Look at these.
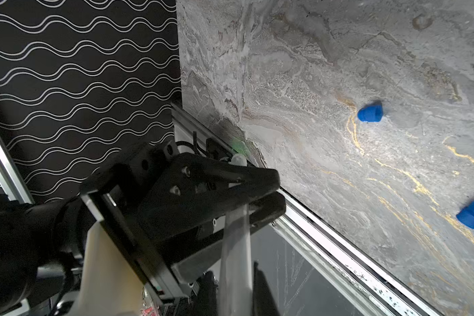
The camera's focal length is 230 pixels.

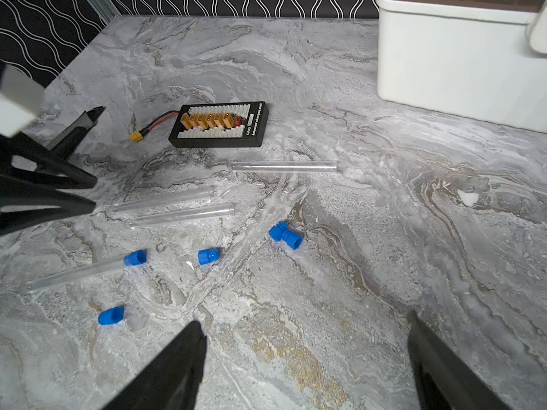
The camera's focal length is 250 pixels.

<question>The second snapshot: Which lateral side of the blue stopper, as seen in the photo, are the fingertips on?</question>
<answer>right</answer>
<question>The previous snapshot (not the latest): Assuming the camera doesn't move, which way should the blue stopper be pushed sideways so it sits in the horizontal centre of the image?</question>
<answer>left</answer>
